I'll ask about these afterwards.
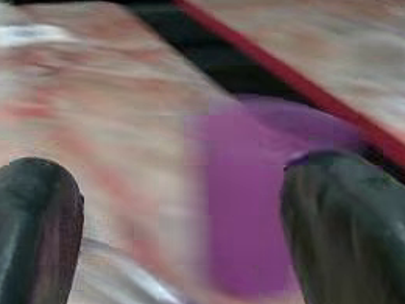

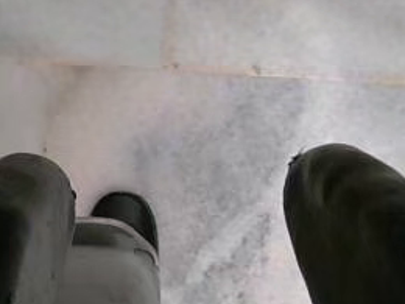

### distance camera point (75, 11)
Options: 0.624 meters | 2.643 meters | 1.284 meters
0.624 meters

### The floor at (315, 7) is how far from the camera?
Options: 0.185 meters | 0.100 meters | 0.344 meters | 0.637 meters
0.637 meters

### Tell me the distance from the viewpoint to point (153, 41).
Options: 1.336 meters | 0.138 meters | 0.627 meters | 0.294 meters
0.627 meters

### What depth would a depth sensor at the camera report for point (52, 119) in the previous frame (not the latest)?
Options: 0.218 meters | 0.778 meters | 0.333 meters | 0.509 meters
0.509 meters

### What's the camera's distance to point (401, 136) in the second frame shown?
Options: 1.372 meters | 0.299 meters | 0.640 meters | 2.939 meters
0.640 meters

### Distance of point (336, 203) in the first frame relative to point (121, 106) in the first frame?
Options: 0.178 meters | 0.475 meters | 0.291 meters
0.475 meters

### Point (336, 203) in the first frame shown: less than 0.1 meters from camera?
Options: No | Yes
Yes

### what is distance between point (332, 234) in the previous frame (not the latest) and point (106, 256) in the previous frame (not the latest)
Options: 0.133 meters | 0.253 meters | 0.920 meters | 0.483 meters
0.253 meters

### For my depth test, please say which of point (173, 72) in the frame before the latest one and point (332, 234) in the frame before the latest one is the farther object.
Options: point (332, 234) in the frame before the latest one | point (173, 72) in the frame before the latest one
point (173, 72) in the frame before the latest one

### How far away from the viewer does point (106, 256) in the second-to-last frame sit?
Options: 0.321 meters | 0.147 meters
0.321 meters

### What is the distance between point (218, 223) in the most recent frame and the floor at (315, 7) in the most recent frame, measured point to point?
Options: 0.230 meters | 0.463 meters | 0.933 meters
0.230 meters

